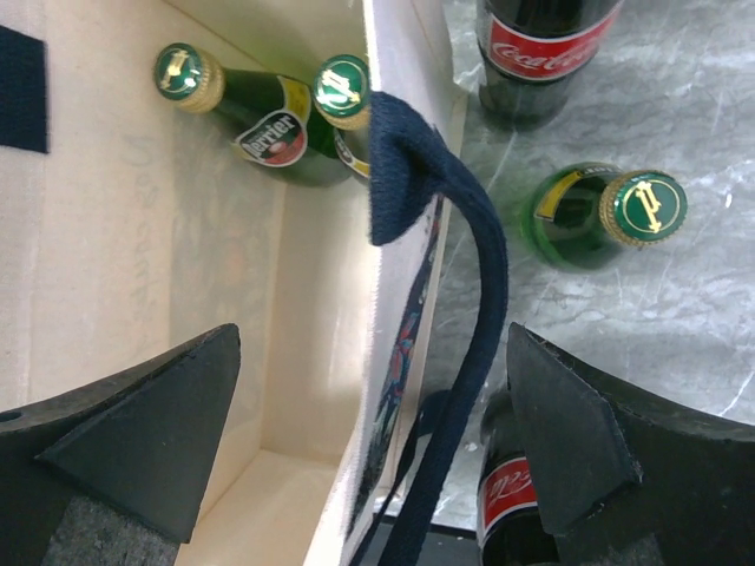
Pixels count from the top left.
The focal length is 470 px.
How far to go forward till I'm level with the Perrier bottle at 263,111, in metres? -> 0.148m
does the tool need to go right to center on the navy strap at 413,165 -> Yes
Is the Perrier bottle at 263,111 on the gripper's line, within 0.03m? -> No
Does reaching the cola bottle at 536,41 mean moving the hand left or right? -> Right
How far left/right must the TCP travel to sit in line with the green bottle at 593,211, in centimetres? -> 9.4cm to the right
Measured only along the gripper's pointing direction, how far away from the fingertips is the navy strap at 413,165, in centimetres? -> 2.4cm
